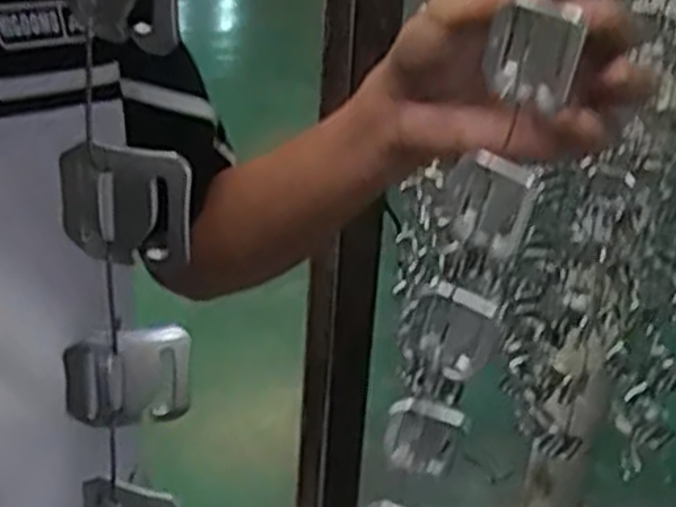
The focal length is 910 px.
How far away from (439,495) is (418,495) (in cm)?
4.4

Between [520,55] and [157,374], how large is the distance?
20.0 cm

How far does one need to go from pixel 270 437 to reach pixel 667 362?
3.893 feet

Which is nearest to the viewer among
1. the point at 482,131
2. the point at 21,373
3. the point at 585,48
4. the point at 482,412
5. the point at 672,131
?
the point at 585,48

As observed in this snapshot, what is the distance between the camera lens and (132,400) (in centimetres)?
30.8

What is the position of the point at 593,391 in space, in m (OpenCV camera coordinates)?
(0.451, 0.244, 1.598)

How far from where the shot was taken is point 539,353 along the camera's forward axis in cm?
89.4

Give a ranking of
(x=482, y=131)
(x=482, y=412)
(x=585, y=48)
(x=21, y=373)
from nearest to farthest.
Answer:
1. (x=585, y=48)
2. (x=482, y=131)
3. (x=21, y=373)
4. (x=482, y=412)

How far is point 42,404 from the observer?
47.9cm

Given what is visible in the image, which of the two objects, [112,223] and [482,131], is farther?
[482,131]

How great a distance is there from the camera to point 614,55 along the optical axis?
1.265 ft

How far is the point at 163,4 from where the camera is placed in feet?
0.76

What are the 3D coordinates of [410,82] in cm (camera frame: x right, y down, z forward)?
(3.4, -8.1, 43.5)

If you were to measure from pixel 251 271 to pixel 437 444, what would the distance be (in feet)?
3.95

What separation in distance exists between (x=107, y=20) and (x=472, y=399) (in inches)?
60.75

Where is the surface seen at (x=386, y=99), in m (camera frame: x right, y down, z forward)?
(0.024, -0.076, 0.457)

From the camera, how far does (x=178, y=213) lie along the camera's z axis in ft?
0.89

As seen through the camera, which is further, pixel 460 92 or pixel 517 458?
pixel 517 458

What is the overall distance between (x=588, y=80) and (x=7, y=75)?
280 mm

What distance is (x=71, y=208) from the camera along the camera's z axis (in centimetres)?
27.8

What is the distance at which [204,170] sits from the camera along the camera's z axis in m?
0.60

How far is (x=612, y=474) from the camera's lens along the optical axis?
6.353 ft

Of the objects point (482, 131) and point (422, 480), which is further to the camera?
point (422, 480)
